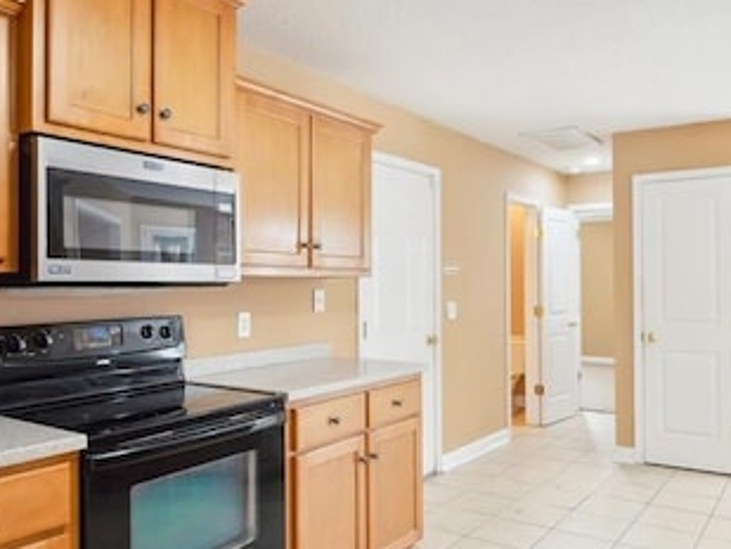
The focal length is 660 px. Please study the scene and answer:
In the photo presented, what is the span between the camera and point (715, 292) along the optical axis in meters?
4.36

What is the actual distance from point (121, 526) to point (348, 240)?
182cm

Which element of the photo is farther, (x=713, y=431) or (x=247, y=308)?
(x=713, y=431)

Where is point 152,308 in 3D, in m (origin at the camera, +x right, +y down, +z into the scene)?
(-0.84, 0.14, 2.68)

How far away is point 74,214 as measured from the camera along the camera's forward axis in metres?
2.07

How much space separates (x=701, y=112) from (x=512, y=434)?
2904 mm

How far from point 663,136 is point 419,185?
1.82m

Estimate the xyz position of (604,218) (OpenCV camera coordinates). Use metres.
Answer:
(2.60, -0.59, 7.04)

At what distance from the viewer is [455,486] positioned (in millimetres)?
4180

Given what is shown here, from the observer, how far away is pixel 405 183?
14.1 ft

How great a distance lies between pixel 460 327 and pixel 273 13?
2.67 metres

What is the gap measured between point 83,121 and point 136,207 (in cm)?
30

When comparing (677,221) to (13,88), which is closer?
(13,88)

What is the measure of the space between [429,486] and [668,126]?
9.81 feet

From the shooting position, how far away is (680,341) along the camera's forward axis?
177 inches

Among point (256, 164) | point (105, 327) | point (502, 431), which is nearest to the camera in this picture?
point (105, 327)

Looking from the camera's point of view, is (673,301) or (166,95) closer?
(166,95)

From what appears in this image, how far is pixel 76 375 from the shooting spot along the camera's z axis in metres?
2.30

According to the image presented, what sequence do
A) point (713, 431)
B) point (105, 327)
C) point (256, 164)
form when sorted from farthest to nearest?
point (713, 431) → point (256, 164) → point (105, 327)

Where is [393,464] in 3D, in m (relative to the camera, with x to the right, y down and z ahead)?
(0.13, 0.86, 2.93)

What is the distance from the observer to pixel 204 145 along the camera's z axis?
2458mm

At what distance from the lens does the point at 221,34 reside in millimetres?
2540

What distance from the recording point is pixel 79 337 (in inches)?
91.7
